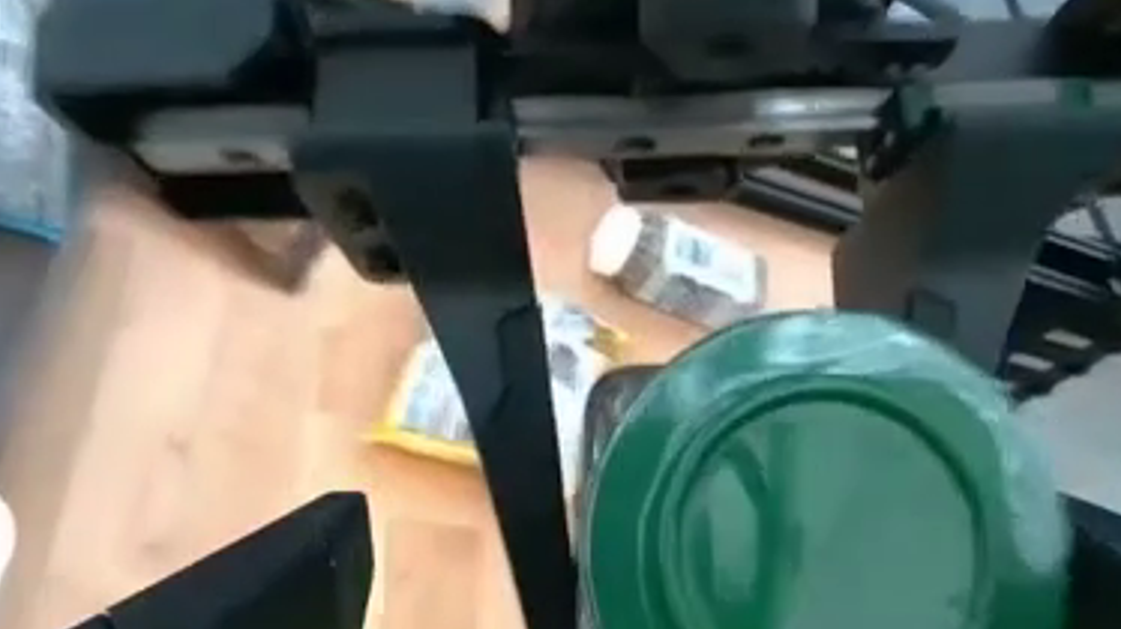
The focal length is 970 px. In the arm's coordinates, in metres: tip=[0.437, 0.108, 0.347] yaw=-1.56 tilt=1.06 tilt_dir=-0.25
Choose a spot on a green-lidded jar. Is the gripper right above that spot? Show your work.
Green-lidded jar: pixel (825, 522)
Spot straight below the gripper: (672, 517)
Gap right in the picture ≈ 0.004 m
Gap up in the picture ≈ -0.010 m
Picture right, in the arm's axes = (cos(yaw), sin(yaw)) = (cos(-1.56), sin(-1.56)) = (0.011, -1.000)
Picture up, in the arm's axes = (-sin(yaw), cos(yaw)) = (1.000, 0.011)
Move = gap right × picture right + gap up × picture up = 0.004 × (0.011, -1.000) + (-0.010) × (1.000, 0.011) = (-0.010, -0.004) m
New position = tip + move = (0.437, 0.108) + (-0.010, -0.004) = (0.427, 0.104) m
Distance to move = √((-0.010)² + (-0.004)²) = 0.011 m
Lined up (within 0.02 m)? 0.011 < 0.02, so yes
